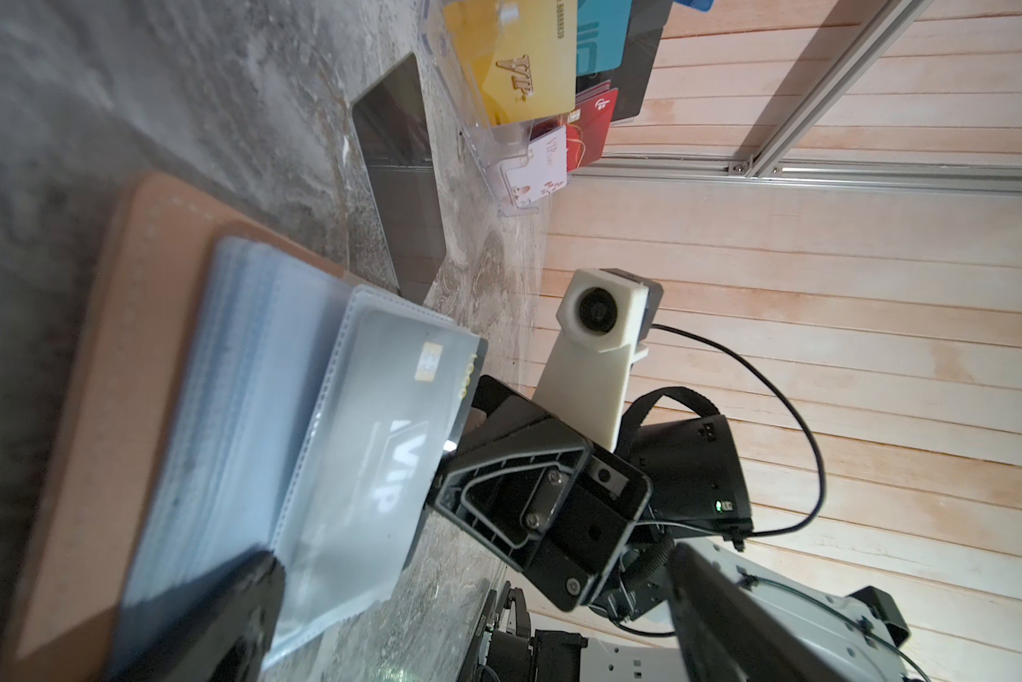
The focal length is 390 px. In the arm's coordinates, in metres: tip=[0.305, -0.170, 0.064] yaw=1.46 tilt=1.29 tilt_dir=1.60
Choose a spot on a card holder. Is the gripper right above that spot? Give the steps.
Card holder: at (122, 357)
Where the gripper would land: (326, 535)
Error right in the picture ≈ -0.032 m
Error up in the picture ≈ 0.058 m
Picture right, in the arm's axes = (cos(yaw), sin(yaw)) = (cos(1.46), sin(1.46)) = (0.111, 0.994)
Picture up, in the arm's axes = (-sin(yaw), cos(yaw)) = (-0.994, 0.111)
Move = error right × picture right + error up × picture up = -0.032 × (0.111, 0.994) + 0.058 × (-0.994, 0.111) = (-0.061, -0.025) m
New position = tip + move = (0.305, -0.170) + (-0.061, -0.025) = (0.244, -0.195) m
Length of the move = √((-0.061)² + (-0.025)²) = 0.066 m
Lined up (within 0.02 m)? 0.066 ≥ 0.02, so no
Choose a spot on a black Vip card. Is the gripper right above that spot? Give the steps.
Black Vip card: at (400, 443)
Where the gripper would land: (326, 535)
Error right in the picture ≈ 0.024 m
Error up in the picture ≈ 0.013 m
Picture right, in the arm's axes = (cos(yaw), sin(yaw)) = (cos(1.46), sin(1.46)) = (0.111, 0.994)
Picture up, in the arm's axes = (-sin(yaw), cos(yaw)) = (-0.994, 0.111)
Move = error right × picture right + error up × picture up = 0.024 × (0.111, 0.994) + 0.013 × (-0.994, 0.111) = (-0.010, 0.025) m
New position = tip + move = (0.305, -0.170) + (-0.010, 0.025) = (0.295, -0.145) m
Length of the move = √((-0.010)² + 0.025²) = 0.027 m
Lined up (within 0.02 m)? 0.027 ≥ 0.02, so no
